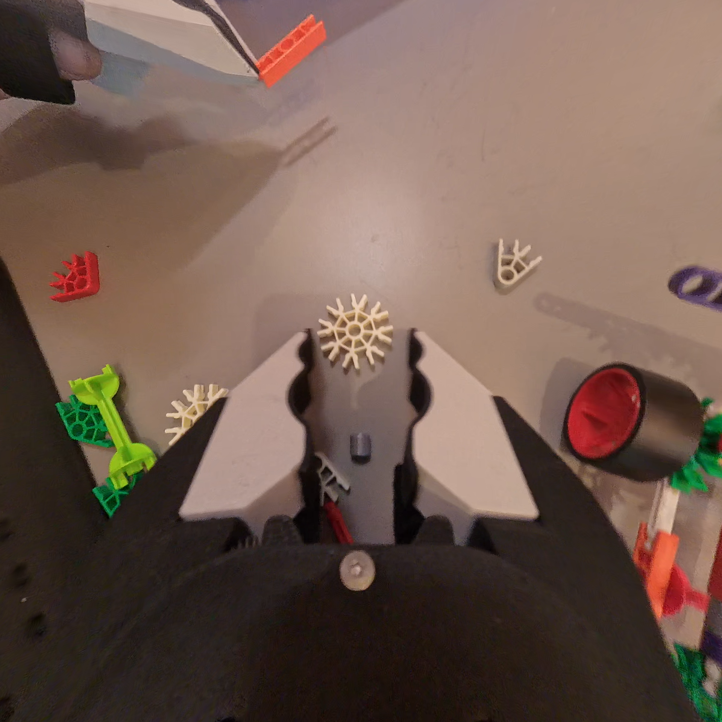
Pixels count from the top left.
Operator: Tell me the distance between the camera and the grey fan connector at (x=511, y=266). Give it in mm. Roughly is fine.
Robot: Roughly 151 mm.
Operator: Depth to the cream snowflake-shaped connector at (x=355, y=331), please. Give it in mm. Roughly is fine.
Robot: I'd estimate 159 mm.
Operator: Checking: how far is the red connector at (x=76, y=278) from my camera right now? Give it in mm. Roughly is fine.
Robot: 170 mm.
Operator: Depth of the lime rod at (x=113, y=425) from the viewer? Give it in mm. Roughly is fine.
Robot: 147 mm or so.
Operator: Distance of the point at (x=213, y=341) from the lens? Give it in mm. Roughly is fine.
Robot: It's 162 mm away.
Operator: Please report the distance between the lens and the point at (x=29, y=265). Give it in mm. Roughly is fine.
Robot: About 176 mm from the camera.
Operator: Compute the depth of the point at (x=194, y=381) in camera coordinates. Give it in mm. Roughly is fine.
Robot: Roughly 159 mm.
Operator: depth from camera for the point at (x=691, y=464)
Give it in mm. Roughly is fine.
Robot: Depth: 113 mm.
